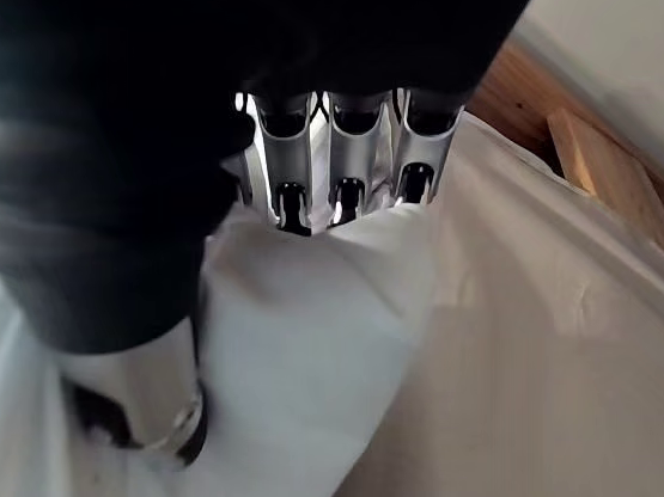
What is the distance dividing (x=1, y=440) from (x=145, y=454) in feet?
0.151

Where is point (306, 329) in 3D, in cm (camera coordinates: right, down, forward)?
(-0.7, 2.3, 10.8)

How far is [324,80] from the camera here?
70mm

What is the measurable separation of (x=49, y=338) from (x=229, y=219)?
0.051 m

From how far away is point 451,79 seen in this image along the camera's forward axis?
0.078m

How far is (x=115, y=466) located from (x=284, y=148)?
108mm

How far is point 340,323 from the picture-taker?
4.47 inches

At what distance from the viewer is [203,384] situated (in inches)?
3.75

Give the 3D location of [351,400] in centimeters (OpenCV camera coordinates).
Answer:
(0.6, 4.8, 11.7)

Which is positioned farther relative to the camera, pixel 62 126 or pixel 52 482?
pixel 52 482

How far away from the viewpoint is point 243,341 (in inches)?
3.85

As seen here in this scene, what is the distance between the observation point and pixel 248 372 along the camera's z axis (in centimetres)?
9.9

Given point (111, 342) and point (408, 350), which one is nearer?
point (111, 342)

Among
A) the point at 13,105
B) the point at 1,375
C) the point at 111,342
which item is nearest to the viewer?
the point at 13,105

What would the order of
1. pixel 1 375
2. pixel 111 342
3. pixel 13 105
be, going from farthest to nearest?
pixel 1 375, pixel 111 342, pixel 13 105

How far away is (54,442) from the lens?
8.6cm

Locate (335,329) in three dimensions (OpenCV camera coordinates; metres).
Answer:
(0.001, 0.024, 0.113)

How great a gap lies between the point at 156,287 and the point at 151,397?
0.095 feet

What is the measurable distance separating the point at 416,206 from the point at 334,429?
3.18 inches

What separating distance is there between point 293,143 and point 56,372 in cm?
9.7

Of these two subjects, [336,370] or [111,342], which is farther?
[336,370]

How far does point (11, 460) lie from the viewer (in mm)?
94

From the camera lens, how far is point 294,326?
0.106 m
